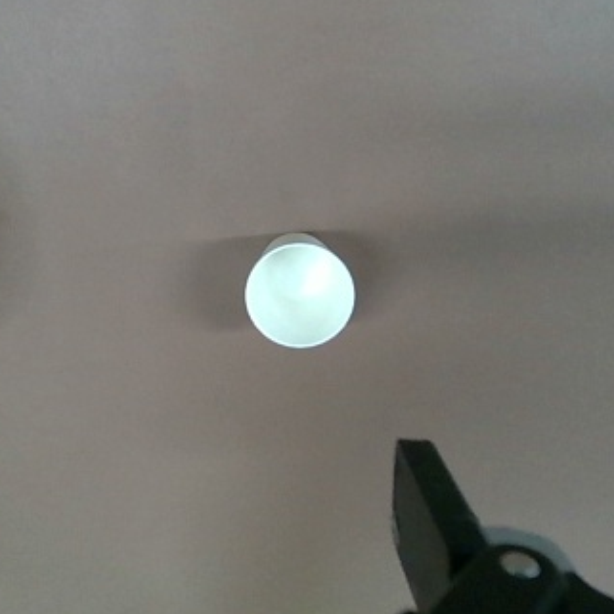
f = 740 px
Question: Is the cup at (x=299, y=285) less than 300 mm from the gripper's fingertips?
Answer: no

